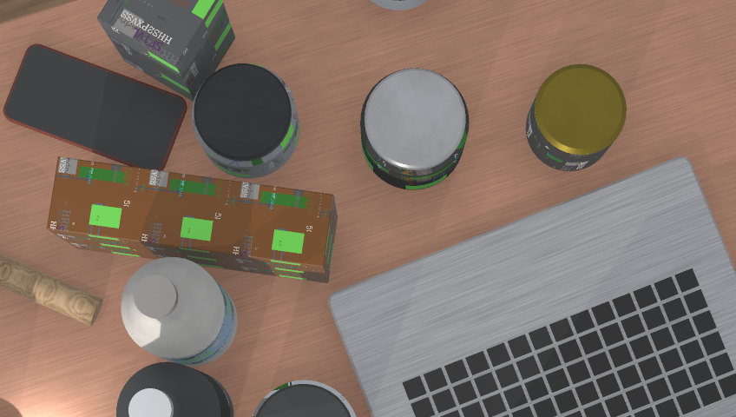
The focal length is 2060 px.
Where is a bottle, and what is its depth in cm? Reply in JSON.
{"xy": [179, 312], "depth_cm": 149.6}
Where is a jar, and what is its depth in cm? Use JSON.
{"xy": [246, 120], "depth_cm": 166.6}
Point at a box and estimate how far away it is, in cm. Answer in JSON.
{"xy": [193, 219], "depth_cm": 159.5}
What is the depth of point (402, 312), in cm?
173.7
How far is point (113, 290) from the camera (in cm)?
175.2
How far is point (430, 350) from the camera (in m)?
1.733
